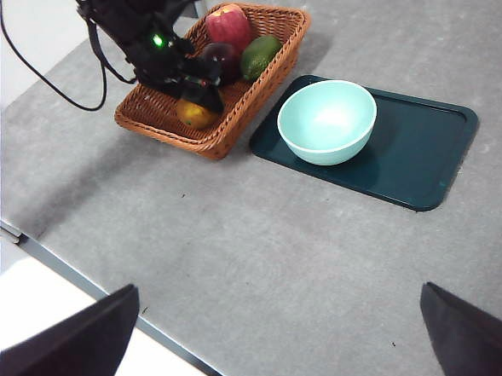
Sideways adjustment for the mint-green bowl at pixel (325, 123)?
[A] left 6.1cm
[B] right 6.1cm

B

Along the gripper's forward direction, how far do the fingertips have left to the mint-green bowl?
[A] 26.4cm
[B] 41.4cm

B

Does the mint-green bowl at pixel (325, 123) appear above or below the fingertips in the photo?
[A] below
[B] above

B

